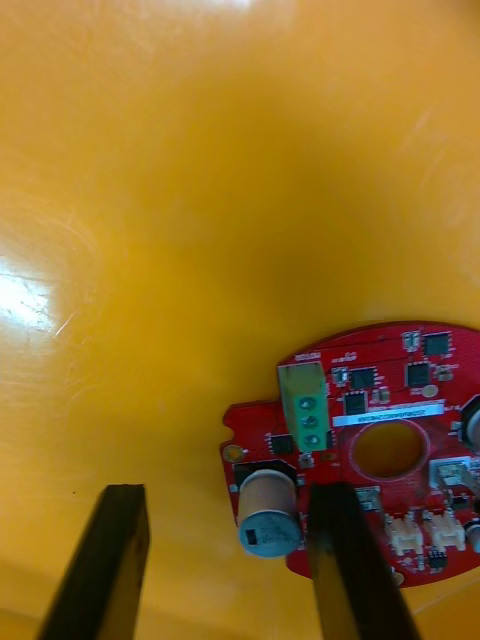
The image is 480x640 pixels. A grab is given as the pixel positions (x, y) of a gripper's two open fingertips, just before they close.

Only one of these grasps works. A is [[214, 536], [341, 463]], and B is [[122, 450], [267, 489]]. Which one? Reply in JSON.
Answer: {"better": "A", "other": "finger_hits_object"}

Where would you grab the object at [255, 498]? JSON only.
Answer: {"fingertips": [[224, 449], [320, 529]]}

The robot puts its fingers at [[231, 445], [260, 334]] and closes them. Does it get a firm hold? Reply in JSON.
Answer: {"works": false, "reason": "slips"}

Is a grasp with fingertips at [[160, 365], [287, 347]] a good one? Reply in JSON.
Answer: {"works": false, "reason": "finger_hits_object"}

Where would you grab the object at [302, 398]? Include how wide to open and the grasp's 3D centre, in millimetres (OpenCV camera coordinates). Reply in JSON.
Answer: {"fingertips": [[242, 402], [368, 387]], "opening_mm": 31, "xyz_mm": [18, 21, 97]}

